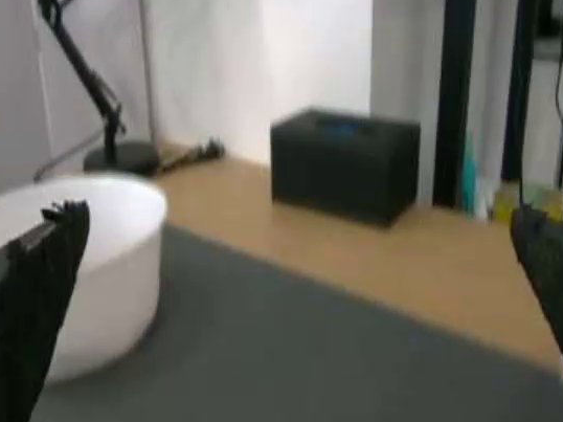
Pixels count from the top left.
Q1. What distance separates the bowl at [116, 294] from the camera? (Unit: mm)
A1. 483

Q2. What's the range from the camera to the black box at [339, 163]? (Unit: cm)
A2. 75.4

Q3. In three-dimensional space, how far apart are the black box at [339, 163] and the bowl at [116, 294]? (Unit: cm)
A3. 38.7

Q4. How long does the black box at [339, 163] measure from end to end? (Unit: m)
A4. 0.227

